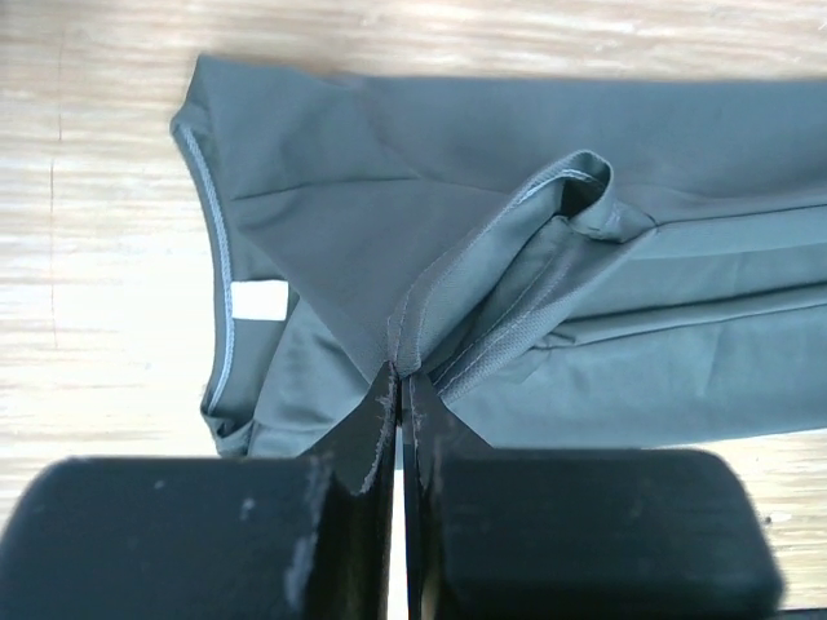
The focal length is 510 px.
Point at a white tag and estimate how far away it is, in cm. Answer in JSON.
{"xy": [260, 300], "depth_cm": 29.2}
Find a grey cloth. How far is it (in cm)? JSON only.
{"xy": [679, 268], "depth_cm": 31.5}
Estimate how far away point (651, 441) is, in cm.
35.2
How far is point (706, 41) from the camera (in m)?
0.277
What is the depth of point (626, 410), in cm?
34.2
